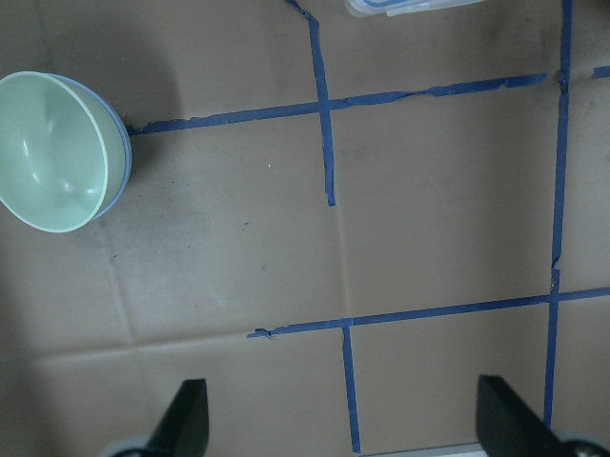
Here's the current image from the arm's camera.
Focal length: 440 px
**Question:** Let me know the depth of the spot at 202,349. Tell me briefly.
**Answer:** About 51cm.

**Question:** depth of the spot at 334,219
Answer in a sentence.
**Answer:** The depth is 46cm.

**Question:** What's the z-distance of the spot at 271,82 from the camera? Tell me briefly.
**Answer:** Looks like 43cm.

